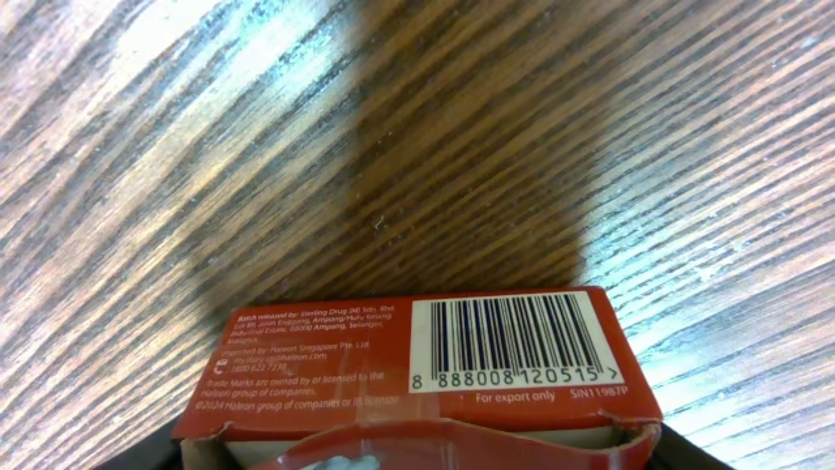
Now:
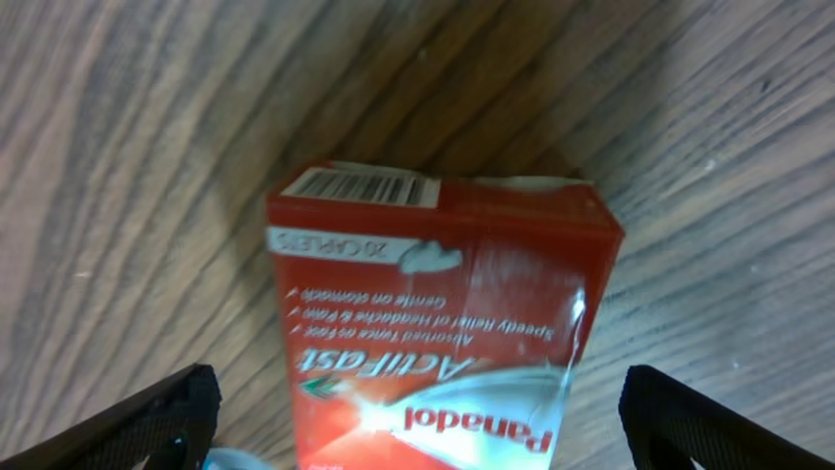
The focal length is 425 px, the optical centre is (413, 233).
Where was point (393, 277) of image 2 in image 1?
out of view
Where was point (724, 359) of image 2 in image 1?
out of view
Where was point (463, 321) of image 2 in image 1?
out of view
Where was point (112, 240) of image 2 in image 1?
out of view
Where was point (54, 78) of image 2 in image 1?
out of view
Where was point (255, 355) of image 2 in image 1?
out of view
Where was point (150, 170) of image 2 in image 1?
out of view
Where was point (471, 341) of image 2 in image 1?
out of view
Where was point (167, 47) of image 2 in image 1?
out of view
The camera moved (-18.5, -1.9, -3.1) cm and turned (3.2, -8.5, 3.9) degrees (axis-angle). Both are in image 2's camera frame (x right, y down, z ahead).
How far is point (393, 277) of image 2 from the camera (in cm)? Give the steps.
Same point in image 1: out of view, so can't triangulate
Depth ≈ 8.6 cm
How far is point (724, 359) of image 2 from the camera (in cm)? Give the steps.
Same point in image 1: out of view, so can't triangulate
Depth ≈ 12.5 cm
